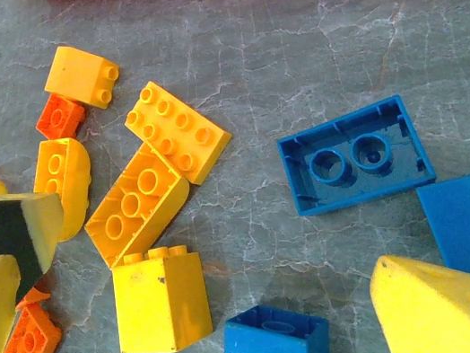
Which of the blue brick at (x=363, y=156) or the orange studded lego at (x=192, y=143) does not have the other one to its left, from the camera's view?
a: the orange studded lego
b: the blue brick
a
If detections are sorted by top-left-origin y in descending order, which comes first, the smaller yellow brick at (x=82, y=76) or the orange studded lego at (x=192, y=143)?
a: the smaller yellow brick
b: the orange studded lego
b
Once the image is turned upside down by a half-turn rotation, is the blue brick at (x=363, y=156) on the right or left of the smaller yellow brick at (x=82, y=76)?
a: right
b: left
b
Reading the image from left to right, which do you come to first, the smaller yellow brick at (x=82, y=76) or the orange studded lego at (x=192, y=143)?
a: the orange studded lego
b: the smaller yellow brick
b
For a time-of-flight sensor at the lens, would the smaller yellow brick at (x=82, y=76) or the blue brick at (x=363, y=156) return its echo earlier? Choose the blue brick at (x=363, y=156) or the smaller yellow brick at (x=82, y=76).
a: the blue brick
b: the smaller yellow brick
a
